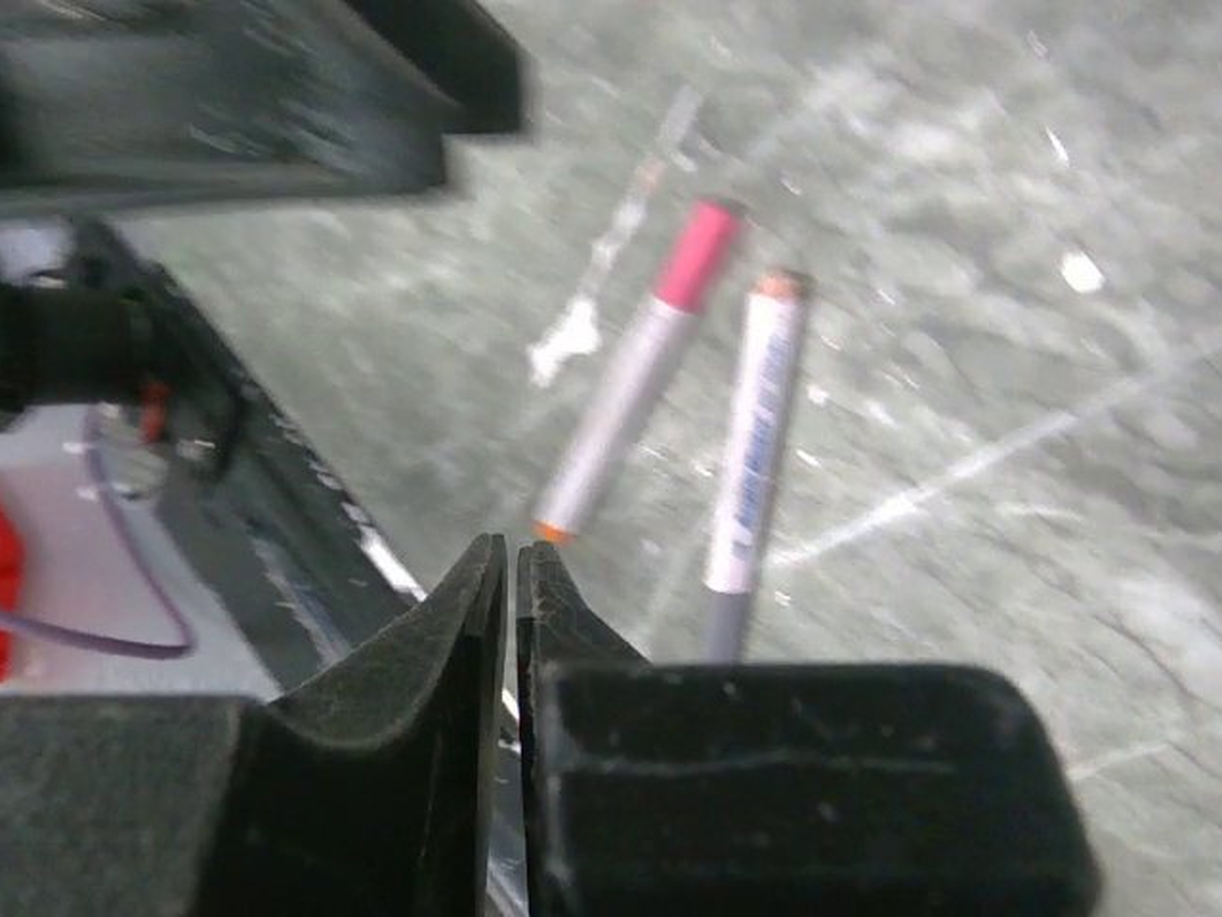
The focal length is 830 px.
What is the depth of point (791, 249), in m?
0.233
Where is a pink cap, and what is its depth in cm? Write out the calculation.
Location: (707, 237)
Edges: (672, 305), (725, 203)
Size in the image = √((725 - 672)² + (305 - 203)²) = 115 px
True size ≈ 3.3 cm
Distance from the camera = focal length × true size / size in the image = 830 × 3.3 / 115 = 23.8 cm
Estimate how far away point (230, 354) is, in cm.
42.0
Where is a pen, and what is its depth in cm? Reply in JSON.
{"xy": [776, 310], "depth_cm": 22.8}
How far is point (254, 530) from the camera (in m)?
0.417
